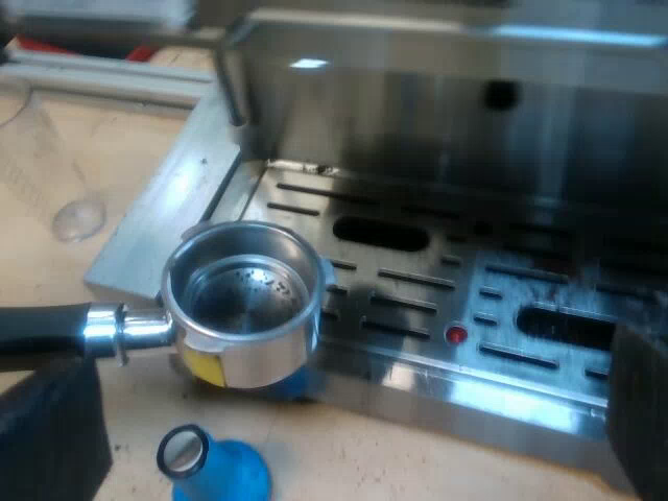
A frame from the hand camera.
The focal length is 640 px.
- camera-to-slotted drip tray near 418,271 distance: 13.6 inches
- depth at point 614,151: 12.6 inches
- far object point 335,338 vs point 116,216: point 116,216
